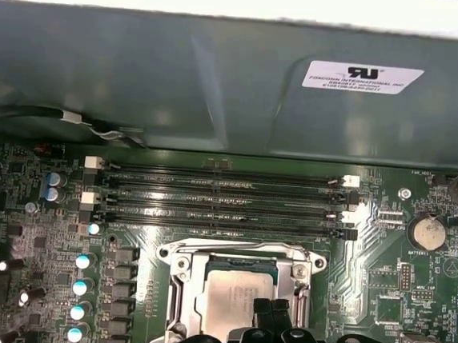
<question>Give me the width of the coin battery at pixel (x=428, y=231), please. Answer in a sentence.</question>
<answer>To grasp the coin battery at pixel (x=428, y=231), the gripper must open about 23 millimetres.</answer>
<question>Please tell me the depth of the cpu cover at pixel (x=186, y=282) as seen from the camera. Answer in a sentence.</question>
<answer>The z-distance from the camera to the cpu cover at pixel (x=186, y=282) is 185 millimetres.</answer>
